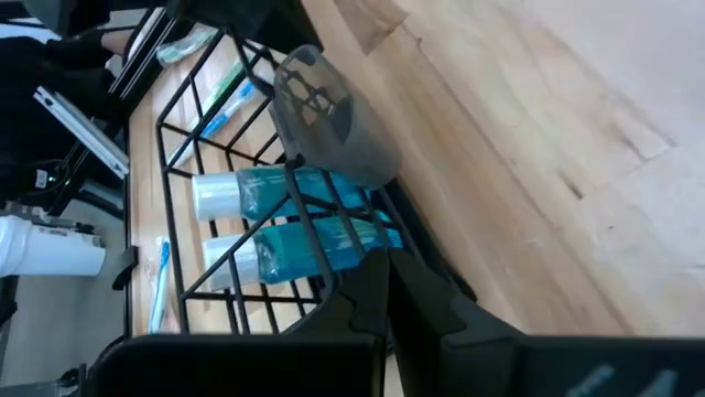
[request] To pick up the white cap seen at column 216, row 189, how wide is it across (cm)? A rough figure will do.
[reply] 2 cm
